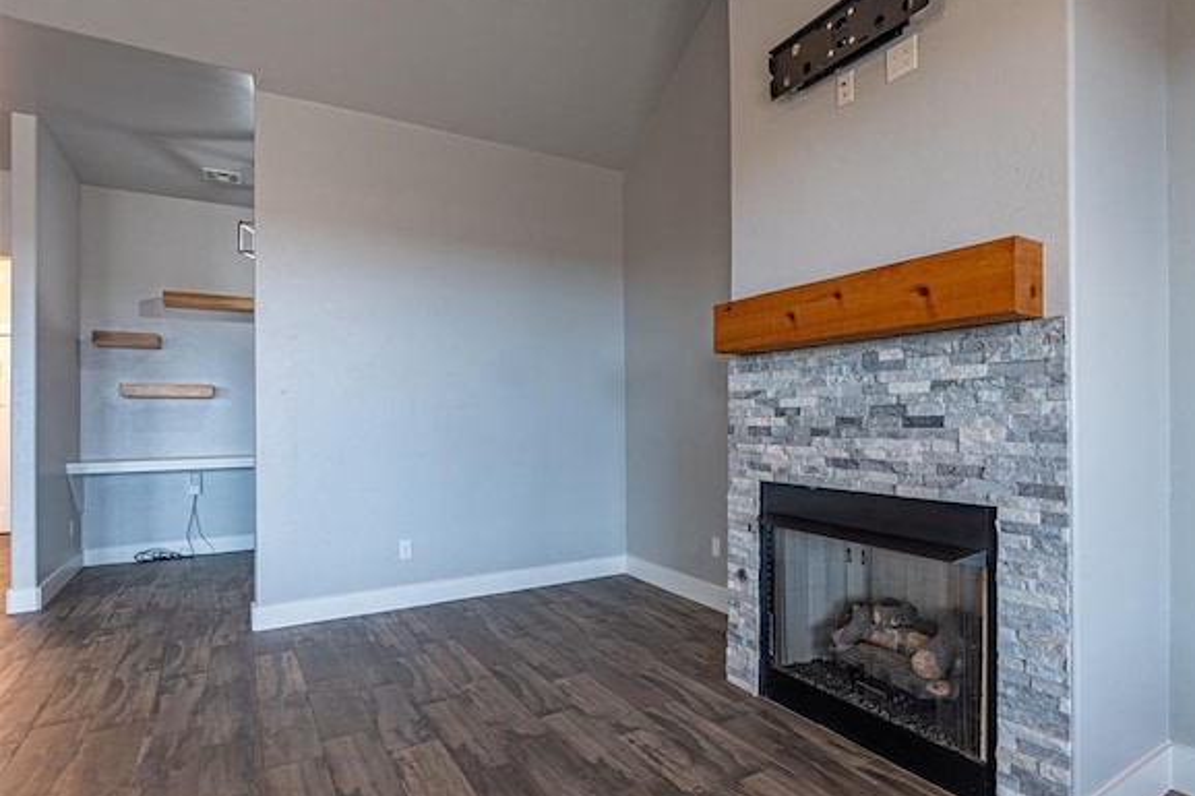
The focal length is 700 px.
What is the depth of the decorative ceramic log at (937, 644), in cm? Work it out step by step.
Endpoints: (947, 613), (947, 680)
Physical span ≈ 21.3 cm
Span in pixels = 680 − 613 = 67 px
Distance from the camera = focal length × physical span ÷ span in pixels = 700 × 21.3 ÷ 67 = 222.5 cm
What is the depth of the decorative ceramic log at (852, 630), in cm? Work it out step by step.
Endpoints: (868, 605), (834, 651)
Physical span ≈ 21.3 cm
Span in pixels = √((868 − 834)² + (651 − 605)²) = 57 px
Distance from the camera = focal length × physical span ÷ span in pixels = 700 × 21.3 ÷ 57 = 261.6 cm
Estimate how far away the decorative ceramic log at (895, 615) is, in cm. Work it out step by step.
Endpoints: (872, 613), (917, 613)
Physical span ≈ 16.1 cm
Span in pixels = 917 − 872 = 45 px
Distance from the camera = focal length × physical span ÷ span in pixels = 700 × 16.1 ÷ 45 = 250.4 cm
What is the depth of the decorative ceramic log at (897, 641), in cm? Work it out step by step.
Endpoints: (869, 629), (925, 647)
Physical span ≈ 20.3 cm
Span in pixels = √((925 − 869)² + (647 − 629)²) = 59 px
Distance from the camera = focal length × physical span ÷ span in pixels = 700 × 20.3 ÷ 59 = 240.8 cm
